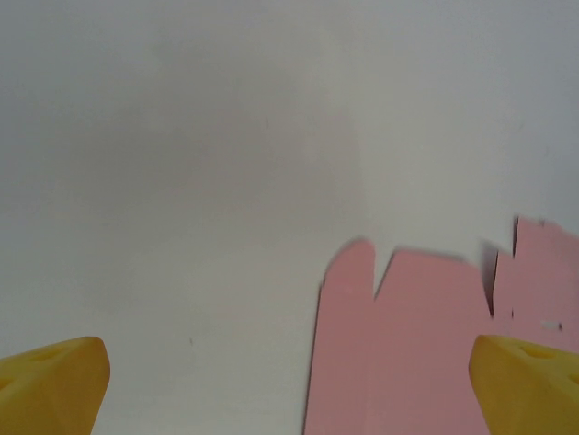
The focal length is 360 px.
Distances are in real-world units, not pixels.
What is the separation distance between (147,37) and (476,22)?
0.907ft

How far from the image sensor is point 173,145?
0.19 meters

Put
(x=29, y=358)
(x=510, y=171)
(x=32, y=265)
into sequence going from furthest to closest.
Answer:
1. (x=510, y=171)
2. (x=32, y=265)
3. (x=29, y=358)

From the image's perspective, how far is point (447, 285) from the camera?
0.26 metres

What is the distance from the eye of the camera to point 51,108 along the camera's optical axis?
16.6 centimetres

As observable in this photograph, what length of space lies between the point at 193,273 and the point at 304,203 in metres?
0.08

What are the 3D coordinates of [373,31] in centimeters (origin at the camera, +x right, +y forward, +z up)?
(6.0, 25.8, 13.3)

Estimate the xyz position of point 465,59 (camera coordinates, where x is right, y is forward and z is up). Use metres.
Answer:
(0.146, 0.298, 0.131)

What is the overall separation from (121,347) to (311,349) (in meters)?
0.10

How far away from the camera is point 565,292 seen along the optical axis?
31.6cm

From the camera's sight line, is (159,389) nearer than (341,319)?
Yes

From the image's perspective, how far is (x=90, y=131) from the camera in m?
0.17

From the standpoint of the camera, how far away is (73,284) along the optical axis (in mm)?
160

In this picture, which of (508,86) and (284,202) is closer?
(284,202)

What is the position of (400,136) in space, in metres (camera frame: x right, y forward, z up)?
(0.078, 0.256, 0.057)

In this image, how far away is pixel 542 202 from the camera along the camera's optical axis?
0.32m

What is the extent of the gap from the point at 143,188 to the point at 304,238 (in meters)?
0.09

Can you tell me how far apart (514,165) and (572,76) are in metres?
0.15

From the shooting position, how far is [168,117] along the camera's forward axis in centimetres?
18.8

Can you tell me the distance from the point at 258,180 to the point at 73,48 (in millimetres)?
112

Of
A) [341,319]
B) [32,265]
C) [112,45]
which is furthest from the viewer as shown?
[341,319]

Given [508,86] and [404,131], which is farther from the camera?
[508,86]

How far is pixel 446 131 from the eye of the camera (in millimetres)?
277
